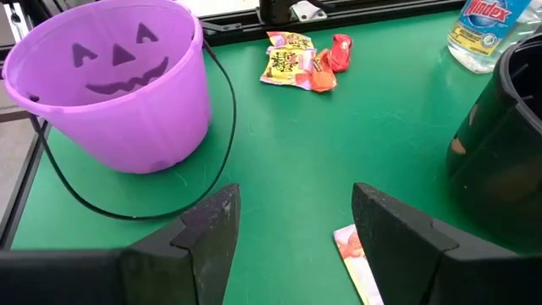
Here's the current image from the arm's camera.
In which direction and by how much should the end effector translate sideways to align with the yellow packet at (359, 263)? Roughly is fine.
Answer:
Right 74 mm.
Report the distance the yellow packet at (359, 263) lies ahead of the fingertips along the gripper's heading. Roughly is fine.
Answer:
110 mm.
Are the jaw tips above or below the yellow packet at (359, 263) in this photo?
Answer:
Above.
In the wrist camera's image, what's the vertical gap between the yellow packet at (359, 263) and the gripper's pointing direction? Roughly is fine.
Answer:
Down 135 mm.
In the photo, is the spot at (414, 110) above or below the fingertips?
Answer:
Above.
